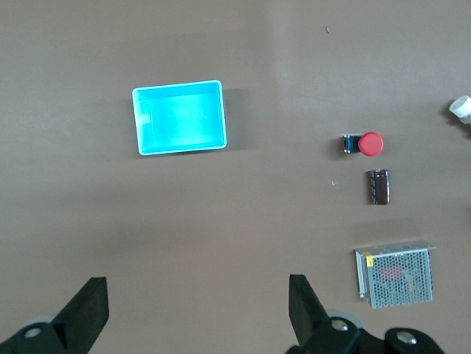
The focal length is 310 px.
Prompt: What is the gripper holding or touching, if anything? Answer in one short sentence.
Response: The gripper isn't holding or touching any object.

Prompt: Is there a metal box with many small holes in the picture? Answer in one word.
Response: Yes

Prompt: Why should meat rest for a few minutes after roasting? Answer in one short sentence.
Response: Resting helps the meat keep its juices when it is cut.

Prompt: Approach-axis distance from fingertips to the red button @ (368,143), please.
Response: ~32.3 centimetres

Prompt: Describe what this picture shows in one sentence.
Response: A bright blue tray, a part with a round red top, a dark cylinder, a perforated metal box and a partly visible white item lie on a plain grey-brown surface, with black gripper fingers at the bottom edge.

